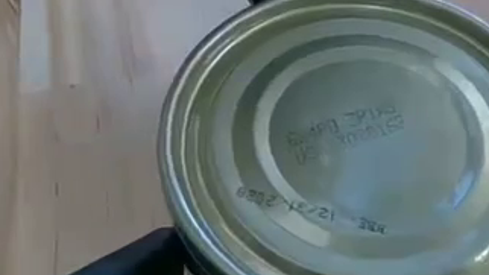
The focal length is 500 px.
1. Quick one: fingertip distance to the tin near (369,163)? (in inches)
1.1
